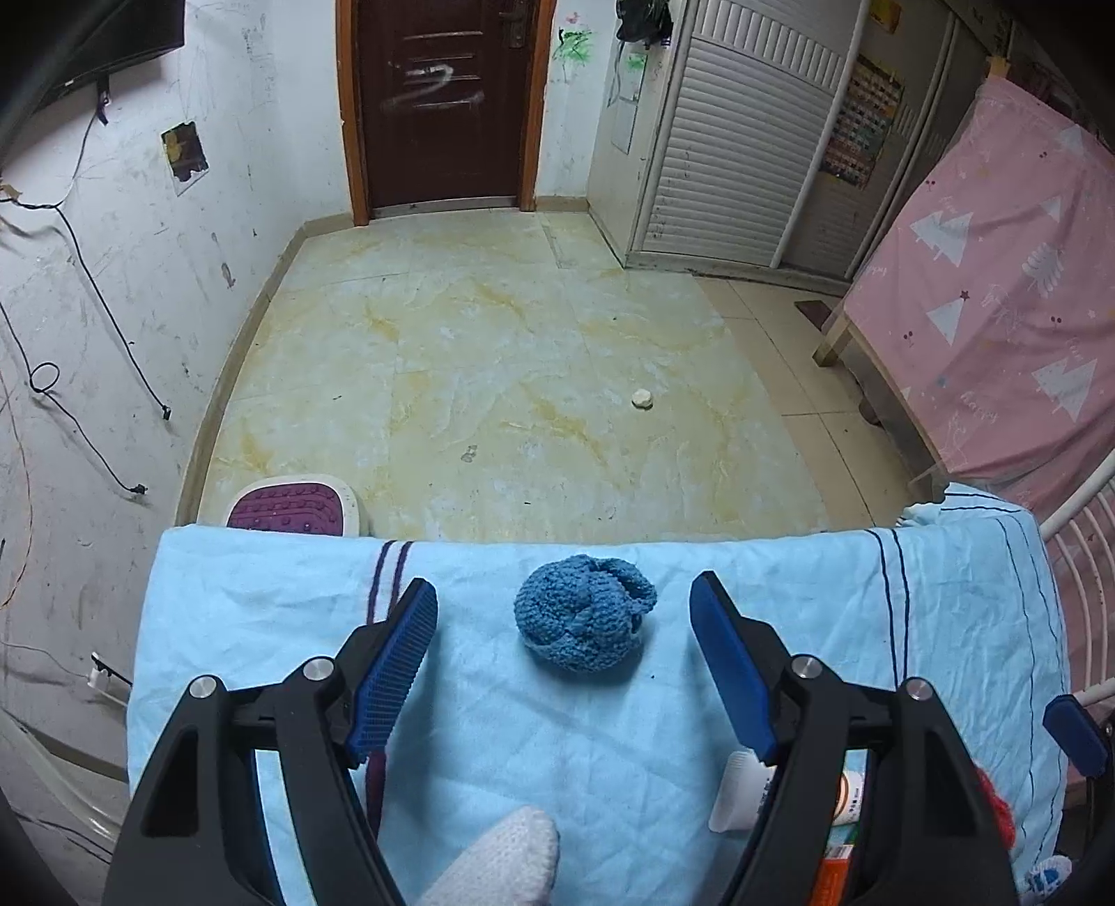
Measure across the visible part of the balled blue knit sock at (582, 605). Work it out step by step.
True span ~ 3.6 cm
Edges: (558, 669), (602, 557)
Span in the image = sqrt((602 - 558)**2 + (669 - 557)**2) = 120 px
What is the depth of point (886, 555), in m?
0.158
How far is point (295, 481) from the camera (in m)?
0.944
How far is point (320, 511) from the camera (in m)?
0.914
